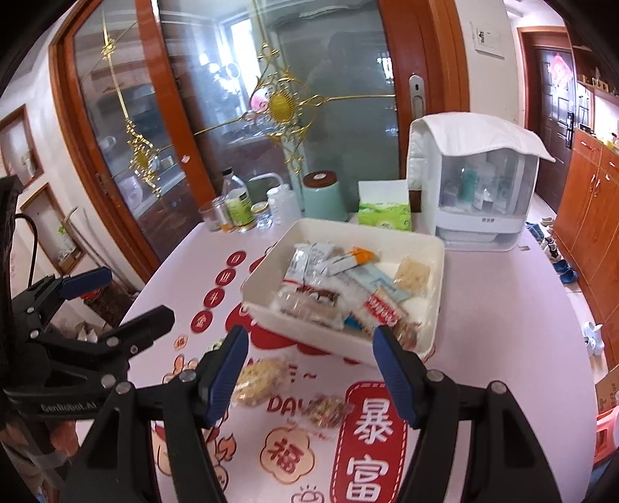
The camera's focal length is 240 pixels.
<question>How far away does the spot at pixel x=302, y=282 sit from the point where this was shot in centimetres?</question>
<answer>46.8 cm</answer>
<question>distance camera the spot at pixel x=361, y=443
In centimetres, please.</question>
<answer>25.0 cm</answer>
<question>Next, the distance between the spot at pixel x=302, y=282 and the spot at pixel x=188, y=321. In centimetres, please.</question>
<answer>27.4 cm</answer>
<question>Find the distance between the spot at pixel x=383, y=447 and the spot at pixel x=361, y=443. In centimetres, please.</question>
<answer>3.1 cm</answer>
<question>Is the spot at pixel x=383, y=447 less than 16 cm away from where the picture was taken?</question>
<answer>no</answer>
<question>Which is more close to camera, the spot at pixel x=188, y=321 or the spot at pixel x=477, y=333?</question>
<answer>the spot at pixel x=477, y=333</answer>
